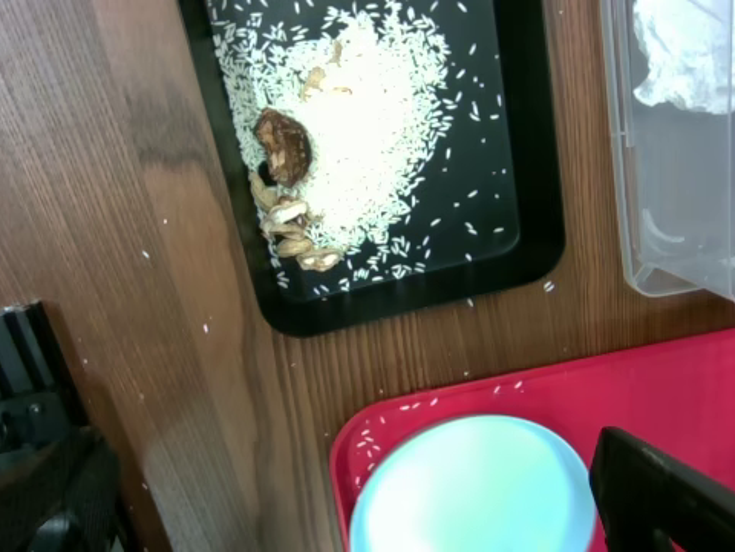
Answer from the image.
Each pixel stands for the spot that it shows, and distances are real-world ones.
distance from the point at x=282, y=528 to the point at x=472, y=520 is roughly 15.0 centimetres
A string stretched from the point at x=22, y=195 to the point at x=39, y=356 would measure 10.0 centimetres.
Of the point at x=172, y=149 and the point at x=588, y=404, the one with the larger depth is the point at x=588, y=404.
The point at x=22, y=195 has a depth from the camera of 29.8 centimetres.
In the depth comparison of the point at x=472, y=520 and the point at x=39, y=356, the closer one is the point at x=39, y=356.
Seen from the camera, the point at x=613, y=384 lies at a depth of 38.6 centimetres.
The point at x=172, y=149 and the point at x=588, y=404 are 35.1 centimetres apart.
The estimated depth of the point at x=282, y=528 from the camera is 37.6 centimetres.
